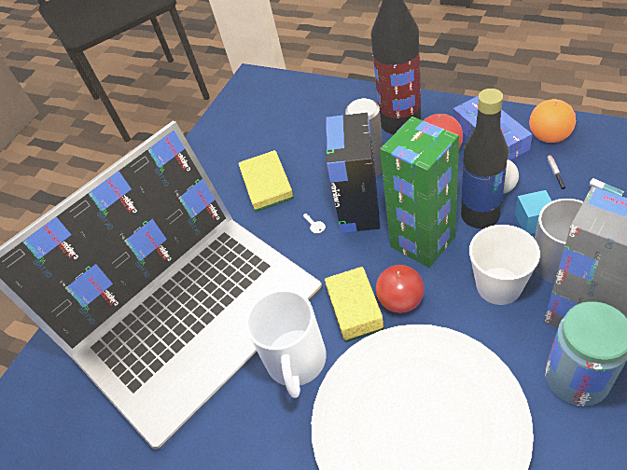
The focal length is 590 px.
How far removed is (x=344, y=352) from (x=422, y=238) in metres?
0.192

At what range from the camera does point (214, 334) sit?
83.9cm

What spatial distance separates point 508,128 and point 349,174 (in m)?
0.318

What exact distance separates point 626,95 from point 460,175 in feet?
5.137

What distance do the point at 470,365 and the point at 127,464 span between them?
45.7 centimetres

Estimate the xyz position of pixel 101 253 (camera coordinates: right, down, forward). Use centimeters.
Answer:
(-29.9, 2.6, 83.8)

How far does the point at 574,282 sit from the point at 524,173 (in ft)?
1.011

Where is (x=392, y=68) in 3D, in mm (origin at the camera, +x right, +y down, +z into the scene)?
(127, -268, 936)

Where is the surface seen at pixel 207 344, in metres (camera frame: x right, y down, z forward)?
(-0.149, 0.154, 0.830)

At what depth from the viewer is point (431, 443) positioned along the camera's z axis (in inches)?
27.60

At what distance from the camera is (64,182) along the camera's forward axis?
2.366 m

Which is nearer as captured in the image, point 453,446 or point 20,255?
point 453,446

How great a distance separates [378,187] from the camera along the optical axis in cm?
97.6

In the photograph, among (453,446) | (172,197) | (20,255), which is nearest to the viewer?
(453,446)

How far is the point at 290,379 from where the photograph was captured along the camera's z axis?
699mm

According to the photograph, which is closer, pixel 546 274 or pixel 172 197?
pixel 546 274

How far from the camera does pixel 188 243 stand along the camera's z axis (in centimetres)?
92.8

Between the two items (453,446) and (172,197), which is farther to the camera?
(172,197)

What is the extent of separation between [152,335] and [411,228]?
0.402m

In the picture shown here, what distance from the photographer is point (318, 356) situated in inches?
30.06

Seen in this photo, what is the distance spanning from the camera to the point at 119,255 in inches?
33.77

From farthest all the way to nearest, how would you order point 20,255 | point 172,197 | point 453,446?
point 172,197 → point 20,255 → point 453,446

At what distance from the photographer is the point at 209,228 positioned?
946 mm
